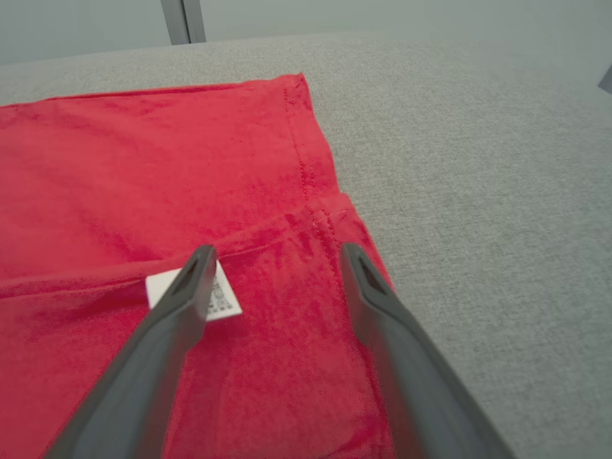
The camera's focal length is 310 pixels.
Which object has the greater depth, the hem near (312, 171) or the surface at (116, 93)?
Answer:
The surface at (116, 93)
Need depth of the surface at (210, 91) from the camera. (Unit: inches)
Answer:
About 8.6 inches
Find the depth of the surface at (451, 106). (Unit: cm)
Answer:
About 23.8 centimetres
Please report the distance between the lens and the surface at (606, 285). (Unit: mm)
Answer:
About 148 millimetres
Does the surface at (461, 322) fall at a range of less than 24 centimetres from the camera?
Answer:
Yep
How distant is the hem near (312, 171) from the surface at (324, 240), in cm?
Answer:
About 5.0 centimetres
